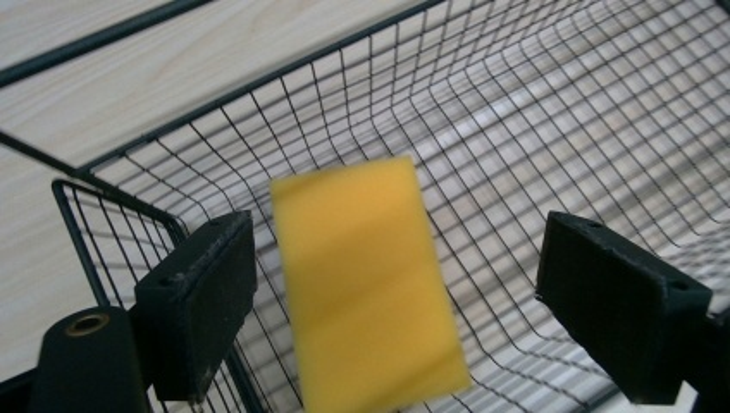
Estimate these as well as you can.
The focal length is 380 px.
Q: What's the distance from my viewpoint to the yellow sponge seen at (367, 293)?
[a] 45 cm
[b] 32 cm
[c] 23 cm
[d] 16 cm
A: [d] 16 cm
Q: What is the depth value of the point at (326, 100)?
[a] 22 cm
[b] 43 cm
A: [a] 22 cm
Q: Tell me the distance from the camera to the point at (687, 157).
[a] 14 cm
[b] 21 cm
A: [b] 21 cm
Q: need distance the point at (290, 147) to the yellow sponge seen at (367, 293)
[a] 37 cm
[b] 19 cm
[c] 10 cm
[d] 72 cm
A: [c] 10 cm
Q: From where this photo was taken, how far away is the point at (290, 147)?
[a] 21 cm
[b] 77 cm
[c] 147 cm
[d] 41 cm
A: [a] 21 cm
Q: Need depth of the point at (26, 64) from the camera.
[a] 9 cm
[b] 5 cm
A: [a] 9 cm
